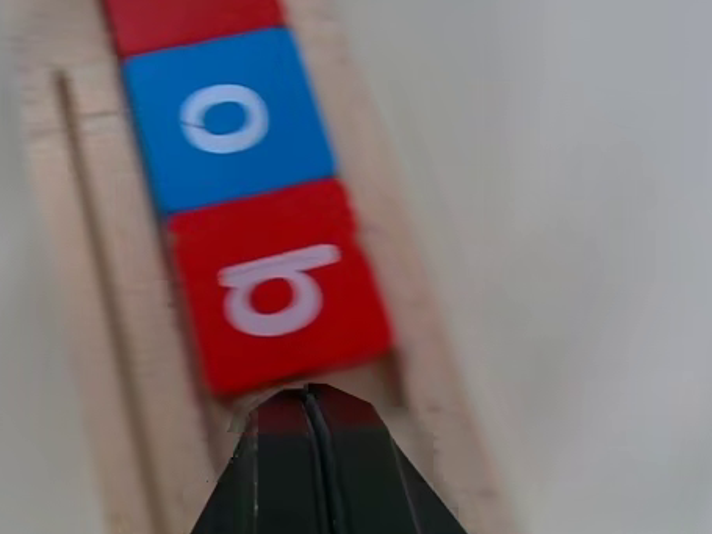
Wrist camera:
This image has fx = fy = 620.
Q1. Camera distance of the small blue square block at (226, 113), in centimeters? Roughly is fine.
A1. 10

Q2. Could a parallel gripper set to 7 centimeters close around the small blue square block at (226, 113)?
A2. yes

